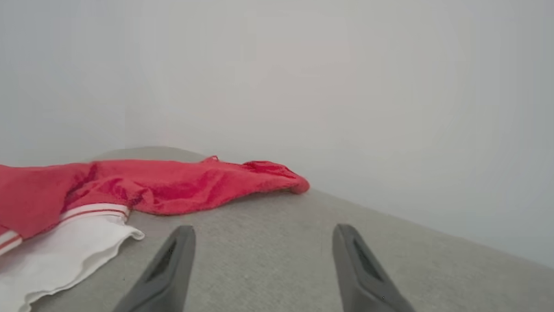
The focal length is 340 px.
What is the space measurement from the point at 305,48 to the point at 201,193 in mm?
270

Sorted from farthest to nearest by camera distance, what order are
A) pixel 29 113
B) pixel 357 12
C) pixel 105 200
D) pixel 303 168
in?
pixel 29 113, pixel 303 168, pixel 357 12, pixel 105 200

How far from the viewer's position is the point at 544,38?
0.36 metres

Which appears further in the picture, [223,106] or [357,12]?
[223,106]

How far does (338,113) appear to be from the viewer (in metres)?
0.51

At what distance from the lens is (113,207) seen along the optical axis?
0.34 metres

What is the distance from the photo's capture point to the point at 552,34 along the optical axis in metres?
0.36

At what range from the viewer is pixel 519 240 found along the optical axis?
43.6cm

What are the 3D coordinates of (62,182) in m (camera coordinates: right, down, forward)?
(-0.221, 0.027, 0.333)

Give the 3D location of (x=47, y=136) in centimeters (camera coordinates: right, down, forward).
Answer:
(-59.0, -5.0, 83.3)

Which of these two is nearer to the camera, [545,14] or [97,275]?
[97,275]

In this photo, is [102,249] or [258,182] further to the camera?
[258,182]

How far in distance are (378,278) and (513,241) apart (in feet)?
1.50

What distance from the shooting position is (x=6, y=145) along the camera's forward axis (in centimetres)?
78.6

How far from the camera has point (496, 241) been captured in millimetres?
451

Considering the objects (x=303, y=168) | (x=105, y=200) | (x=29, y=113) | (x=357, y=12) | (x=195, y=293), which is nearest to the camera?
(x=195, y=293)

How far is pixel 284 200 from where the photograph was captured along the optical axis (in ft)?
1.27

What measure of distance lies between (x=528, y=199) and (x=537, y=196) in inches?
0.43

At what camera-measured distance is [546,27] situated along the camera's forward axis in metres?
0.36

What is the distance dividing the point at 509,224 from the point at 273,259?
32.9 cm

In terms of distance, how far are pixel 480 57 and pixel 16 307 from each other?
506 millimetres

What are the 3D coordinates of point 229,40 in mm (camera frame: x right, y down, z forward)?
(-80, -192, 571)

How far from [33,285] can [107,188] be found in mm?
124
